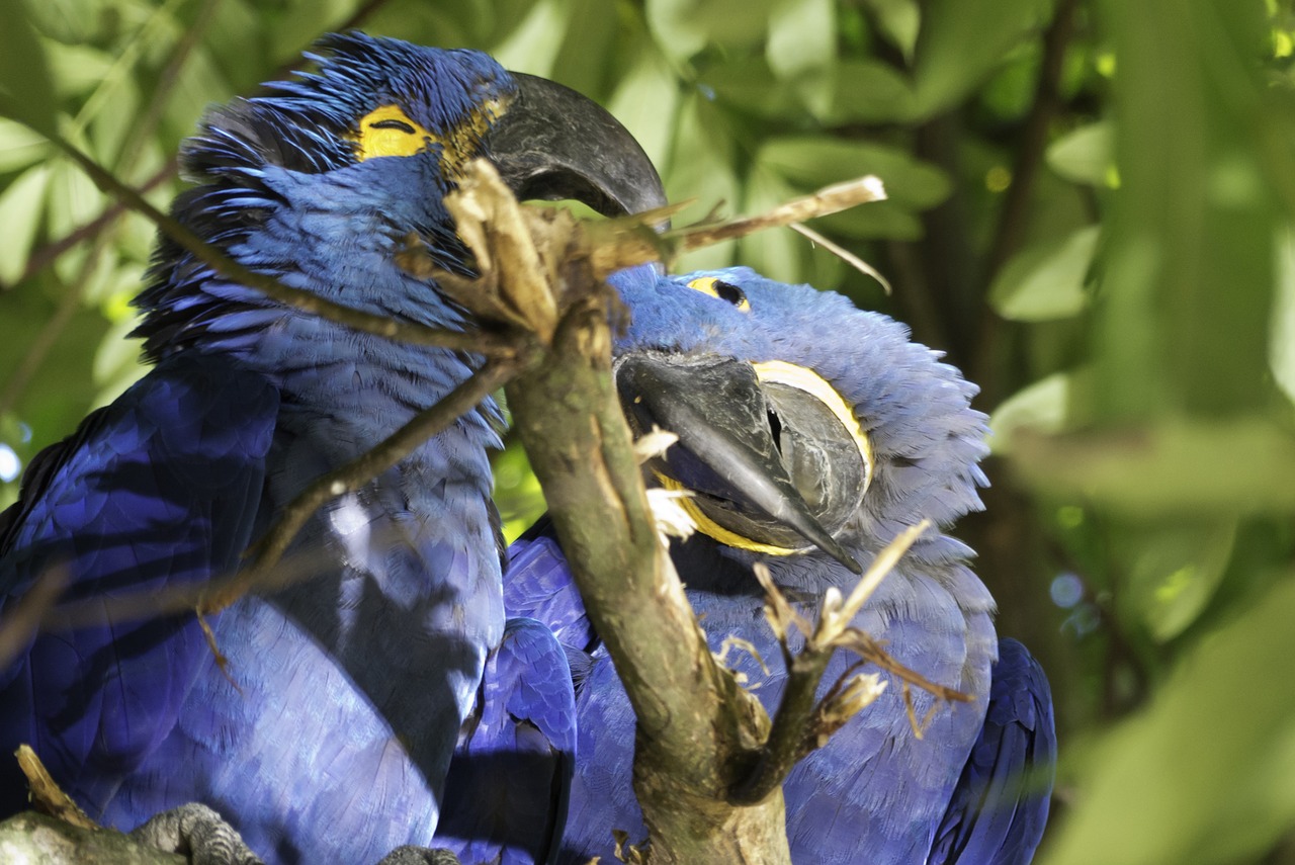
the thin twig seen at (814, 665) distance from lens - 55.6 cm
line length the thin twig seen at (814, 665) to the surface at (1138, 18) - 20.4 cm
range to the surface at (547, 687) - 82.7 cm
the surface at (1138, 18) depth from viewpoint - 49.0 cm
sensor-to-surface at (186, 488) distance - 77.4 cm
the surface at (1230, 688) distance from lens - 44.3 cm
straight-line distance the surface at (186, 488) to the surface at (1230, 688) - 46.6 cm
